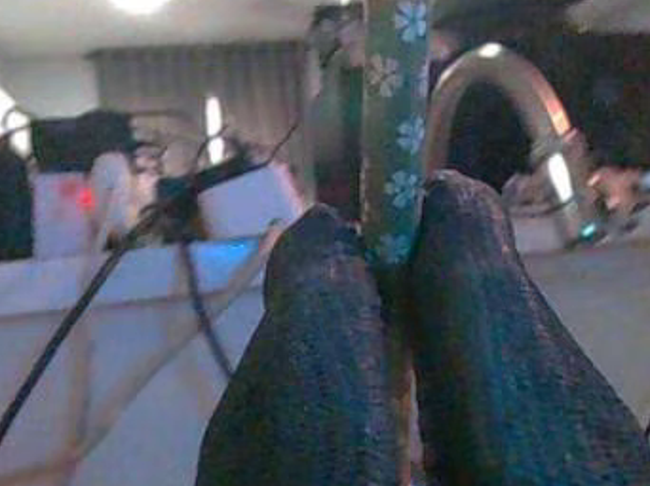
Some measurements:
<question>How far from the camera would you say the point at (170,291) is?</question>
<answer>54.8 cm</answer>
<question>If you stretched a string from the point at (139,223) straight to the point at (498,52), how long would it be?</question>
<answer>27.9 cm</answer>
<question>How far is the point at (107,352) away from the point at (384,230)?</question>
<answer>49.2 cm</answer>
